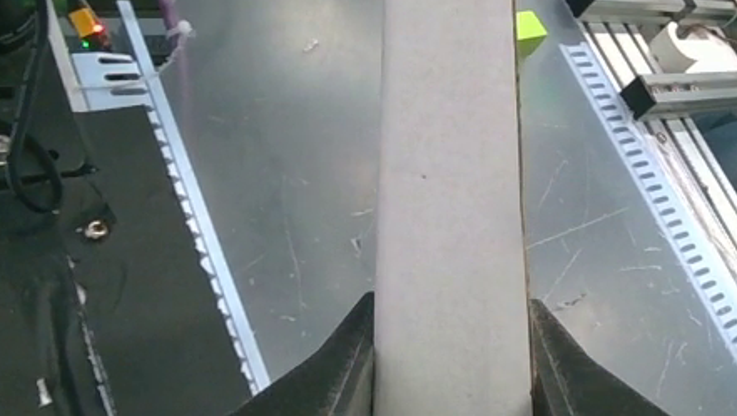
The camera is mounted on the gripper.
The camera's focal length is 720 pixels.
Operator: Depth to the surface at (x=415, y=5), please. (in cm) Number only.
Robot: 13.0
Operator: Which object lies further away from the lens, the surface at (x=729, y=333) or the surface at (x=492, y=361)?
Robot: surface at (x=729, y=333)
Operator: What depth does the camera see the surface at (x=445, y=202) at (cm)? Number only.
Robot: 11.4
